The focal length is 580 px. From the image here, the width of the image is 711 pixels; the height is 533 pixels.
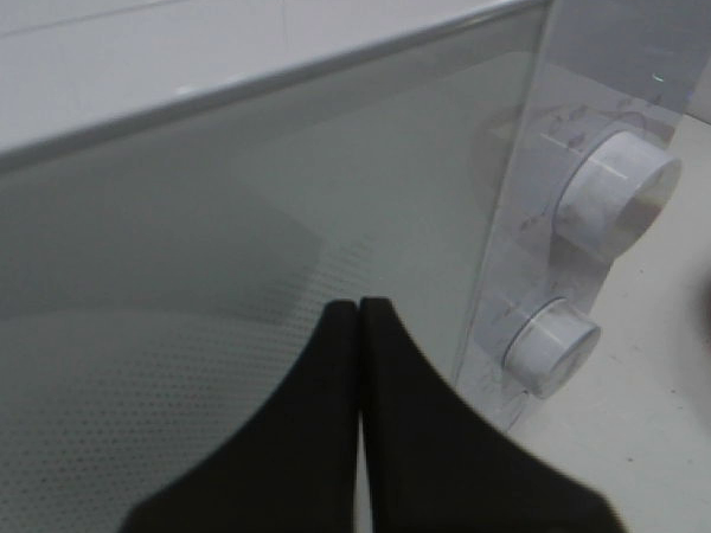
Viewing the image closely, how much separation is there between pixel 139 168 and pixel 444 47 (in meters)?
0.06

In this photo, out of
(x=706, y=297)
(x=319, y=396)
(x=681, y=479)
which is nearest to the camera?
(x=319, y=396)

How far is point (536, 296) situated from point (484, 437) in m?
0.17

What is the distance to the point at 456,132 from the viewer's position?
131 mm

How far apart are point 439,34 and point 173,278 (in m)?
0.07

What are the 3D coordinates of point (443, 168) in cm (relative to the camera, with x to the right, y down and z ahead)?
(2.1, -2.3, 13.6)

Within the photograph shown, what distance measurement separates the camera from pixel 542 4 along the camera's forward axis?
124 millimetres

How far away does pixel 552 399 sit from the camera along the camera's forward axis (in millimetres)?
335

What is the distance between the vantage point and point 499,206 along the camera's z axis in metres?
0.17

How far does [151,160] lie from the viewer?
8.6 cm

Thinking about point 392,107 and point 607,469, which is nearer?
point 392,107

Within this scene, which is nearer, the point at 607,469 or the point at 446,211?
the point at 446,211

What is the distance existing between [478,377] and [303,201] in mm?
151

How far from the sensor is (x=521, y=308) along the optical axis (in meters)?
0.23

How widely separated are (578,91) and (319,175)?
0.285ft

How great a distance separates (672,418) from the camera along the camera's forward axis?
32.4 centimetres

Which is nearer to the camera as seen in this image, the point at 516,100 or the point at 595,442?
the point at 516,100

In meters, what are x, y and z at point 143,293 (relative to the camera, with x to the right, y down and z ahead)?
(-0.035, 0.004, 0.098)

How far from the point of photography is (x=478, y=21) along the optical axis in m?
0.11

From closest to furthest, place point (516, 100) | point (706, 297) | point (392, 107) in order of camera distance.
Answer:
1. point (392, 107)
2. point (516, 100)
3. point (706, 297)

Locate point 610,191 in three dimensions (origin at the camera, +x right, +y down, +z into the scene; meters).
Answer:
(0.077, -0.023, 0.176)

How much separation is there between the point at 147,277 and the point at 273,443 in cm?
4.0

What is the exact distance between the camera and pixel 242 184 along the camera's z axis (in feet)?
0.33
